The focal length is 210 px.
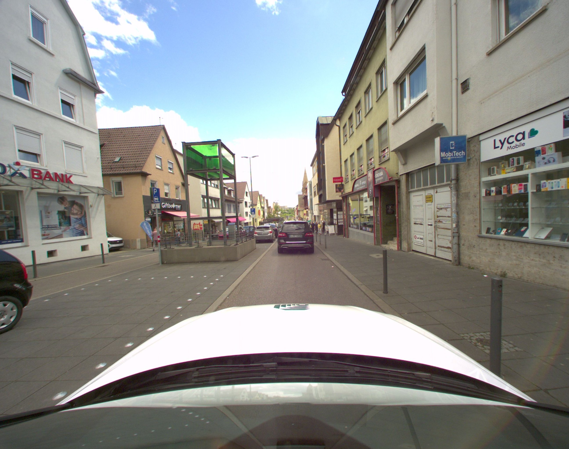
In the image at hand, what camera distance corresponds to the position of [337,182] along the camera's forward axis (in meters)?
18.0

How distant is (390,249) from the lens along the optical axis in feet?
32.4

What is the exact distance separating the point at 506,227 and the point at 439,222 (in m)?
1.54

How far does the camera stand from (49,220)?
432 inches

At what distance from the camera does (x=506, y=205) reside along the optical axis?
5766mm

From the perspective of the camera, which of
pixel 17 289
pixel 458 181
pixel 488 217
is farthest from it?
pixel 458 181

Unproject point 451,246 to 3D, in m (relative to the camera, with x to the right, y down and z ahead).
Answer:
(4.80, 0.70, 6.29)

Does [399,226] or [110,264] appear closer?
[399,226]

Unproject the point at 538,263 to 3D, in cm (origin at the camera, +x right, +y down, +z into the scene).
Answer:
(475, 76, 405)

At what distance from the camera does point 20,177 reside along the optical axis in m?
9.32

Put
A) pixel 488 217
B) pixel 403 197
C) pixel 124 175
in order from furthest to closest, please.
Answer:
pixel 124 175 → pixel 403 197 → pixel 488 217

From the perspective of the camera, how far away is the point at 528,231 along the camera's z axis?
14.0ft

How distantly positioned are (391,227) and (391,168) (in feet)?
10.0

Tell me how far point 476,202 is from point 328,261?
194 inches

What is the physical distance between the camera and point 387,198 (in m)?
10.8

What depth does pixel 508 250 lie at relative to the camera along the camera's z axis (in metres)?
4.59

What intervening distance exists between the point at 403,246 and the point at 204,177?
10.8 metres

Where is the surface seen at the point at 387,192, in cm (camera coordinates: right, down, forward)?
(503, -153, 1084)

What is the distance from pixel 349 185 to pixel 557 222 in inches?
485

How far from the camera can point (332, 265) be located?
7.56 metres

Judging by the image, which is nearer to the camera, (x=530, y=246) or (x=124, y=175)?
(x=530, y=246)

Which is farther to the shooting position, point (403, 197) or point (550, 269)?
point (403, 197)

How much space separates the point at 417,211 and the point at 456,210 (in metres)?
2.11
